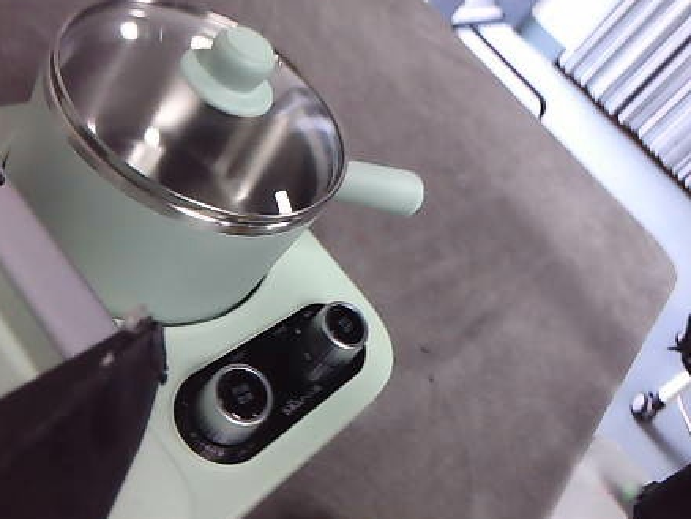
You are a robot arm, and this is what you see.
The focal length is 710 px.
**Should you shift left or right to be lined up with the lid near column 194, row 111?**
left

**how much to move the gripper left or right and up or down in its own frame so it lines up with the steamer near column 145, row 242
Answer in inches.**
5.1 inches left, then 3.1 inches down

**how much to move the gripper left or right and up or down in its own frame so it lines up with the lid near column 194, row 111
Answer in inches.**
4.5 inches left, then 1.1 inches down

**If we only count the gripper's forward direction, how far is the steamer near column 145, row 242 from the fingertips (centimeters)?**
19.2 centimeters

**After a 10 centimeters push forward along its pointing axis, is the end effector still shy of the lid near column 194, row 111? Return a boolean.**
true

